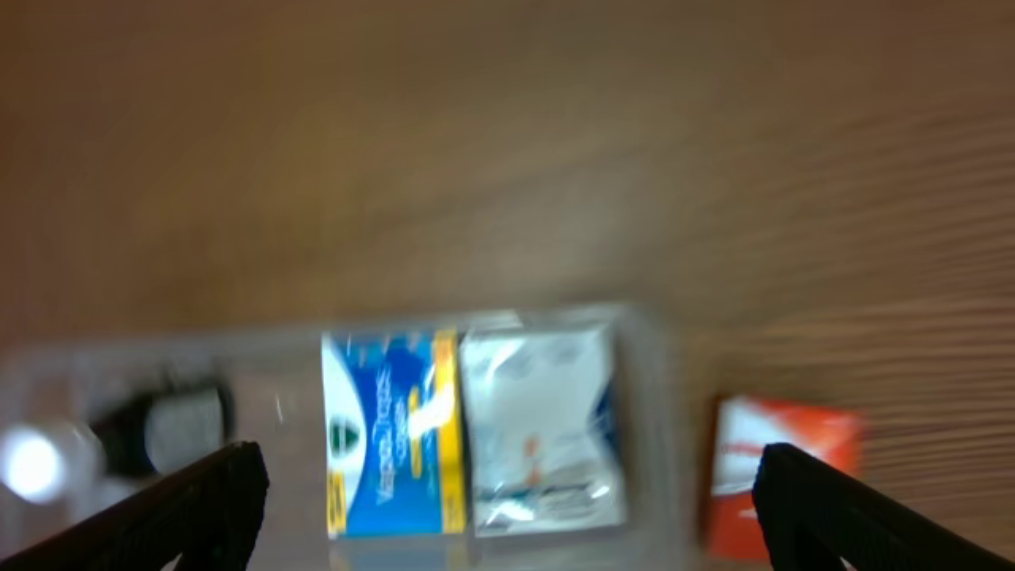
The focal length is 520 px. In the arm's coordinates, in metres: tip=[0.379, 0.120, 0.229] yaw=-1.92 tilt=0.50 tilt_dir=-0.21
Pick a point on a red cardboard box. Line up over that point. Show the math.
Red cardboard box: at (755, 422)
Spot straight below the gripper: (530, 368)
Gap right in the picture ≈ 0.124 m
Gap up in the picture ≈ -0.030 m
Picture right, in the arm's axes = (cos(yaw), sin(yaw)) = (cos(-1.92), sin(-1.92)) = (-0.342, -0.940)
Picture up, in the arm's axes = (-sin(yaw), cos(yaw)) = (0.940, -0.342)
Move = gap right × picture right + gap up × picture up = 0.124 × (-0.342, -0.940) + (-0.030) × (0.940, -0.342) = (-0.071, -0.106) m
New position = tip + move = (0.379, 0.120) + (-0.071, -0.106) = (0.308, 0.014) m
Distance to move = √((-0.071)² + (-0.106)²) = 0.128 m
Lined up to begin with (within 0.02 m)? 0.128 ≥ 0.02, so no
